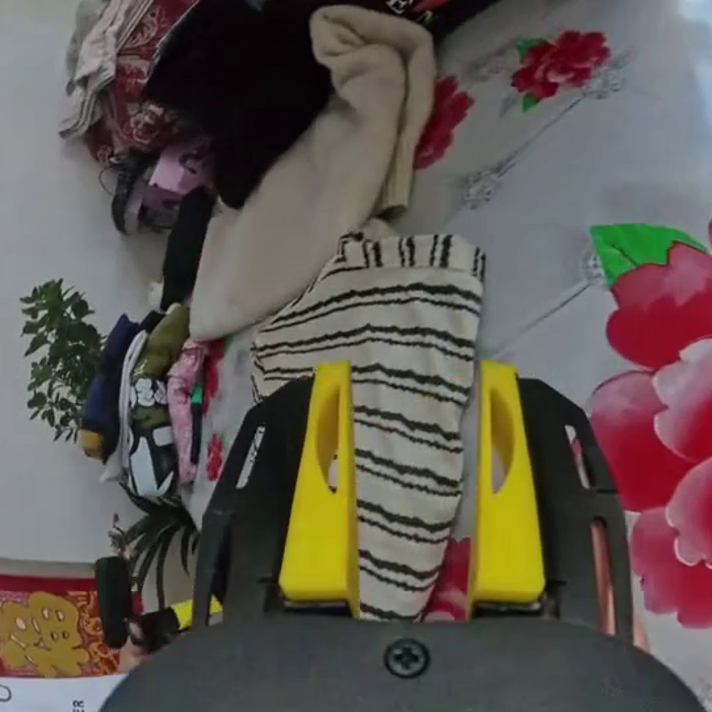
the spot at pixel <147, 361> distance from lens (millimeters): 659
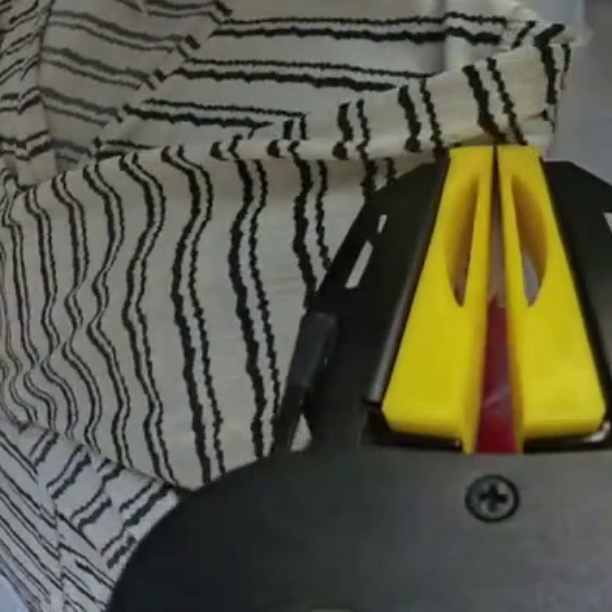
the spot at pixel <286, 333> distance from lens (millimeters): 212
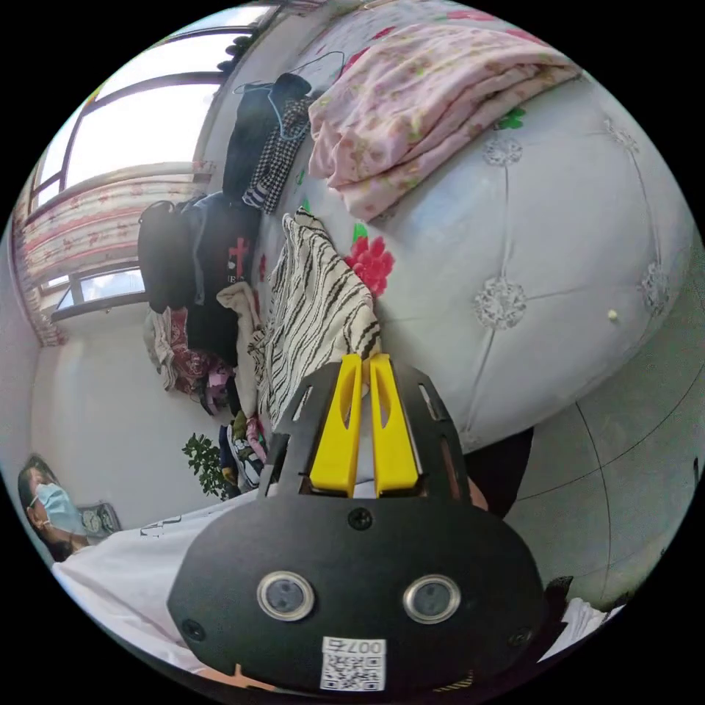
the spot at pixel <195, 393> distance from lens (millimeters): 1490
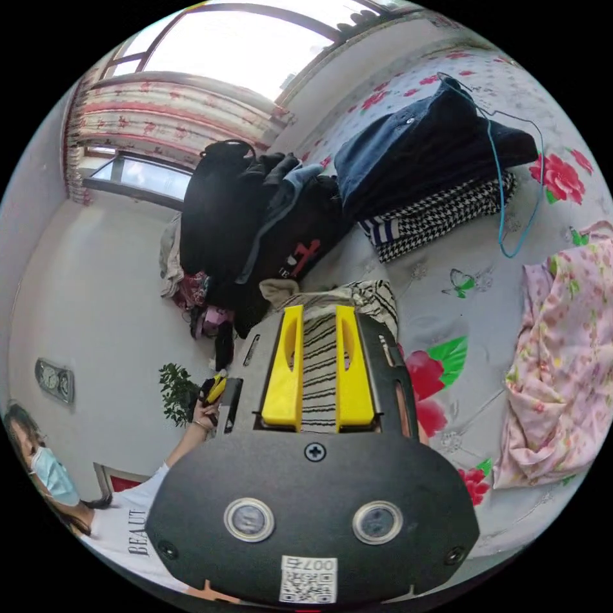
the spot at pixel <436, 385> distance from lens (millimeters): 222
